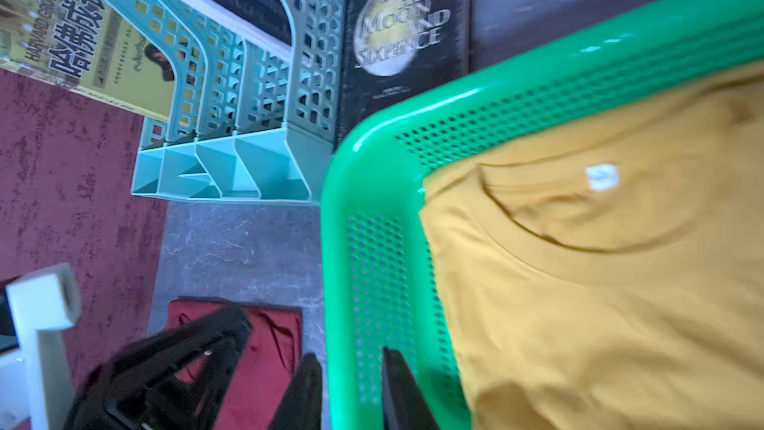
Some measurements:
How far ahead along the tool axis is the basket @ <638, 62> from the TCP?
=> 13.1 cm
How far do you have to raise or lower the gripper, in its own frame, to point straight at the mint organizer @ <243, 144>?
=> down: 4.5 cm
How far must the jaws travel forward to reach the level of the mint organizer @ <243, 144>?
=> 30.6 cm
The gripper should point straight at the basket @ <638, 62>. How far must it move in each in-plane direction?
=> right: 16.0 cm and up: 6.3 cm
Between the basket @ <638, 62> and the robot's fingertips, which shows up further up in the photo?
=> the basket @ <638, 62>
